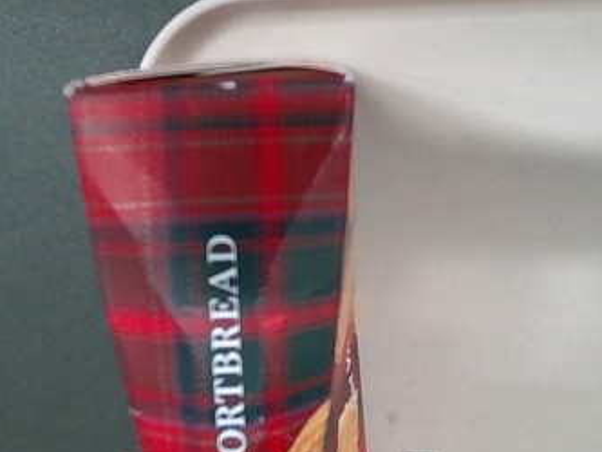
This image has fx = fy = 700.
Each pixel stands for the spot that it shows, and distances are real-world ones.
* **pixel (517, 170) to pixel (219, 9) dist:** 3.8 inches
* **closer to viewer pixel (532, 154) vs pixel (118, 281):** Pixel (118, 281)
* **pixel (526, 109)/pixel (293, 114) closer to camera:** Pixel (293, 114)
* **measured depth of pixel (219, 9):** 7.6 inches
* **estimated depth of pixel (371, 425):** 8.6 inches
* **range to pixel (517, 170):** 8.0 inches
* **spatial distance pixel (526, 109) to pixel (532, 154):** 0.5 inches
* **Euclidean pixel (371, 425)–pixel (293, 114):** 5.8 inches
